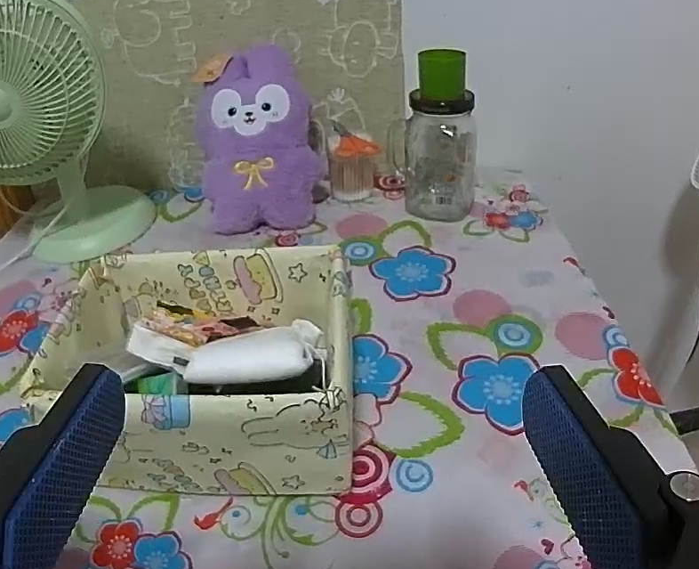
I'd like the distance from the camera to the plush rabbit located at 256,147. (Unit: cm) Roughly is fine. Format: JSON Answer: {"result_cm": 58}
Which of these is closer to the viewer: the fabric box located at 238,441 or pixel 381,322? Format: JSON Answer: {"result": "fabric box located at 238,441"}
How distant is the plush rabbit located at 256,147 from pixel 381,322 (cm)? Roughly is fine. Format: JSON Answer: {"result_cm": 25}
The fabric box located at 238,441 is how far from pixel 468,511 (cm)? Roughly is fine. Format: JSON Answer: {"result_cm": 15}
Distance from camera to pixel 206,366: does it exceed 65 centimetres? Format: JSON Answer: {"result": false}
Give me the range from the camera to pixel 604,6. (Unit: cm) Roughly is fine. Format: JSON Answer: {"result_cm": 60}
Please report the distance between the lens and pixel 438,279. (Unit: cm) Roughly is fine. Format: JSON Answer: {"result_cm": 53}
